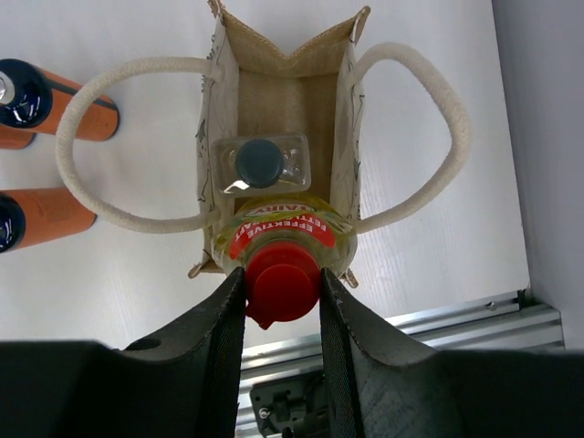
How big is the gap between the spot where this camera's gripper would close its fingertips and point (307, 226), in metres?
0.033

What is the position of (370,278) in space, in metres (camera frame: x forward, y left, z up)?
(0.454, -0.100, -0.072)

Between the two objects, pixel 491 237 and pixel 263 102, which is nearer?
pixel 263 102

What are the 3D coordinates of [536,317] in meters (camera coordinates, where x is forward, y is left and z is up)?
(0.468, -0.323, -0.126)

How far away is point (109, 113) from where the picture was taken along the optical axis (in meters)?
0.391

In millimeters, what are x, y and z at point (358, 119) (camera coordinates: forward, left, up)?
(282, -52, 81)

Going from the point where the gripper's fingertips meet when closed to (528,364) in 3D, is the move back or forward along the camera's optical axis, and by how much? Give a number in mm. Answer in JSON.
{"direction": "back", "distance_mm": 114}

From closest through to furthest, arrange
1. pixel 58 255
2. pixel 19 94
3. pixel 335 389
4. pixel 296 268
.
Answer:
pixel 335 389 → pixel 296 268 → pixel 19 94 → pixel 58 255

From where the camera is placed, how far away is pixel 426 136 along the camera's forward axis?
431 millimetres

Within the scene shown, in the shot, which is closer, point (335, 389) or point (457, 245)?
point (335, 389)

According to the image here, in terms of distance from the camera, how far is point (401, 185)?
439mm

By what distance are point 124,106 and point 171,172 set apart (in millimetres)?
93

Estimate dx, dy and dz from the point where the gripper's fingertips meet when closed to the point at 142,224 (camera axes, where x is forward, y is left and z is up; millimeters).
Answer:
(89, 96, 18)

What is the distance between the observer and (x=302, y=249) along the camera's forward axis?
148 millimetres

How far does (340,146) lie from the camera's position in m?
0.381

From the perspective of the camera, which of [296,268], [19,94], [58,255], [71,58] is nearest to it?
[296,268]

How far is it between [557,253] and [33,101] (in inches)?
22.59

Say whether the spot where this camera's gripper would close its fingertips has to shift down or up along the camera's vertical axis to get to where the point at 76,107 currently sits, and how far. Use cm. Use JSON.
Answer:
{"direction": "up", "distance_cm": 9.0}

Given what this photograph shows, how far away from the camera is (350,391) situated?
0.104 ft

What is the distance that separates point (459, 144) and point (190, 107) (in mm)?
331

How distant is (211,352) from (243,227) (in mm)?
150

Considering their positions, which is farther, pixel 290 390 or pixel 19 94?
pixel 19 94

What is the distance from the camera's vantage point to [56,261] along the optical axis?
44.3cm

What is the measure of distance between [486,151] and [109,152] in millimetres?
459

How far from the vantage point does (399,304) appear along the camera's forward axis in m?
0.459

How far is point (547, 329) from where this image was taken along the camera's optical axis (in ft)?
1.532

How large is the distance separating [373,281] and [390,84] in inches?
9.50
